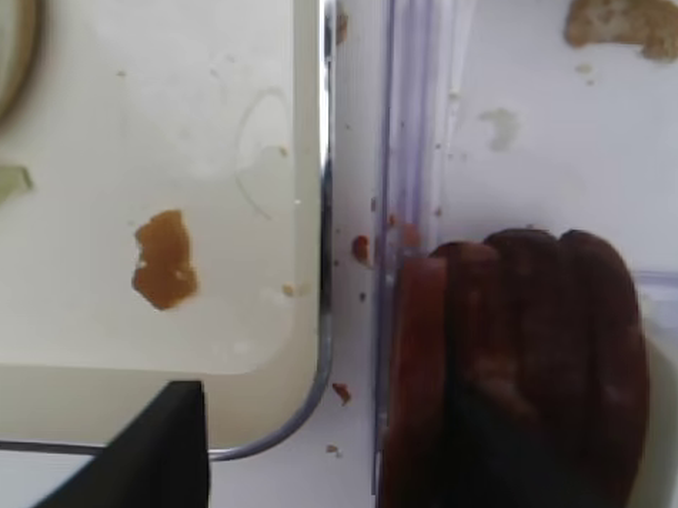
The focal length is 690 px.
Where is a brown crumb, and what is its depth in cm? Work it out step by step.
Pixel: (166, 260)
Endpoints: (153, 217), (169, 308)
Size in the image = √((169 − 153)² + (308 − 217)²) = 92 px
True size ≈ 2.4 cm
Depth = focal length × true size / size in the image = 690 × 2.4 / 92 = 18.0 cm
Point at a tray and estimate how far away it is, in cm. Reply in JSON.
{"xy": [223, 139], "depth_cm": 16.9}
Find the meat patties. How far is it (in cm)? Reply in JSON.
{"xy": [550, 368], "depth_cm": 12.2}
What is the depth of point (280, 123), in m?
0.167
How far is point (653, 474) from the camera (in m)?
0.124
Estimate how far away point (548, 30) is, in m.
0.158
